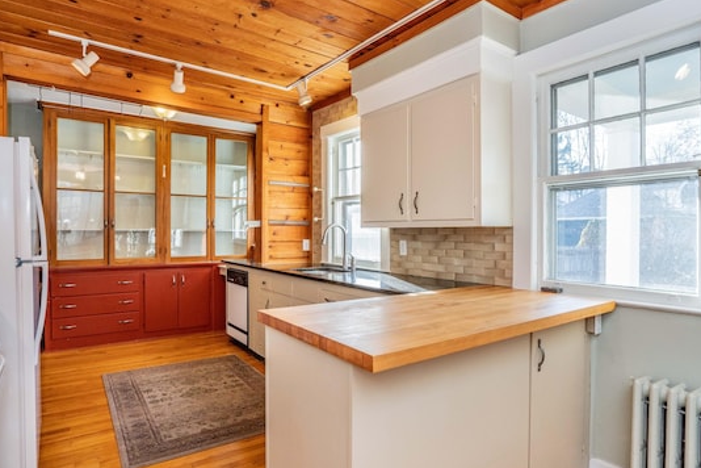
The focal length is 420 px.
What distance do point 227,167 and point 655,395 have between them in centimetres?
477

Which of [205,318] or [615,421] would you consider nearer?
[615,421]

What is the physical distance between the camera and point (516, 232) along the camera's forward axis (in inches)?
93.8

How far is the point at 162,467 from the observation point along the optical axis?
87.0 inches

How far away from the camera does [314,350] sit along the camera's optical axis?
1.39m

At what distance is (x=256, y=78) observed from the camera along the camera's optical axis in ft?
12.1

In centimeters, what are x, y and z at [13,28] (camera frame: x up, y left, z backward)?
(138, 226, -287)

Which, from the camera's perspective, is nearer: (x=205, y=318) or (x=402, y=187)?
(x=402, y=187)

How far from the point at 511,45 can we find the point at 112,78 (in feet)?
10.6

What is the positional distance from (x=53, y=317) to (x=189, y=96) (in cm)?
255

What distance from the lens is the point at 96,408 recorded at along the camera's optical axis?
2910mm

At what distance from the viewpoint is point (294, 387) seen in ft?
4.86

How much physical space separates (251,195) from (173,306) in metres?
1.62

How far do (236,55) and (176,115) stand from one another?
77.5 inches

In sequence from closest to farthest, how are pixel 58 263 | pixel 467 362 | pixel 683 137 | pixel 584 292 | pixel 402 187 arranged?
pixel 467 362
pixel 683 137
pixel 584 292
pixel 402 187
pixel 58 263

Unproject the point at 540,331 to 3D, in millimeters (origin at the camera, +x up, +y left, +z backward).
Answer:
(-410, -797, -1730)

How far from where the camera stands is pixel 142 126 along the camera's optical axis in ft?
15.4

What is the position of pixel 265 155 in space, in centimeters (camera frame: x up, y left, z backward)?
(83, 89, -443)

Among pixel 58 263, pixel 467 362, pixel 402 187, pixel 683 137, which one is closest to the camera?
pixel 467 362

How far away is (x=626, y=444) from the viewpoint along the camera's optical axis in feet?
6.38

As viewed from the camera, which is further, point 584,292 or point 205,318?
point 205,318

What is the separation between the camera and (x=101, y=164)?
4.53 m

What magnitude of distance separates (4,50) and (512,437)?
4173 millimetres
